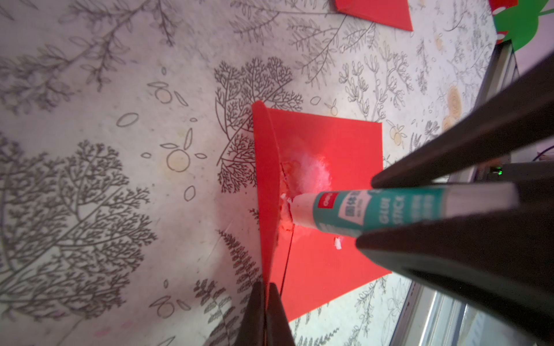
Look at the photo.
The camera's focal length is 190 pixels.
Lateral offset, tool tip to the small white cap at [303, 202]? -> 1.6 centimeters to the right
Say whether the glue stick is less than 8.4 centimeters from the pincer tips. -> yes
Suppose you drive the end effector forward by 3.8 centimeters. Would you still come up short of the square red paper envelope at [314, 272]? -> no
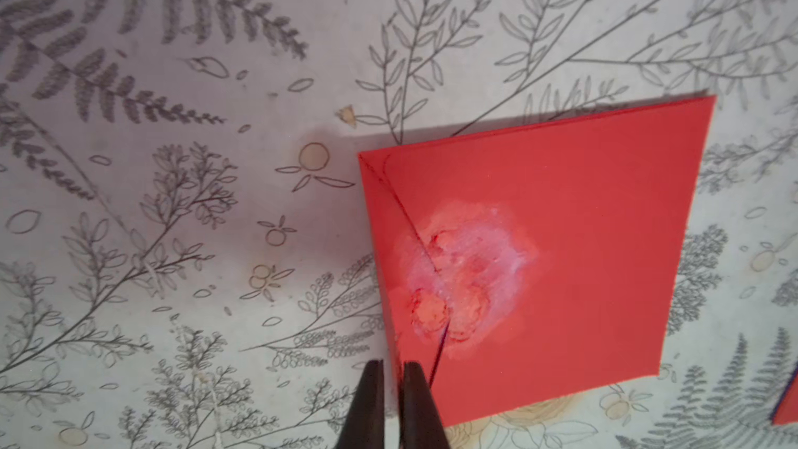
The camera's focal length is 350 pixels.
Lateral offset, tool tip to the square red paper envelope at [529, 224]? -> 4.0 centimeters to the right
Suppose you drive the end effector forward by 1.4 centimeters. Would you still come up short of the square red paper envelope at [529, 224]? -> yes
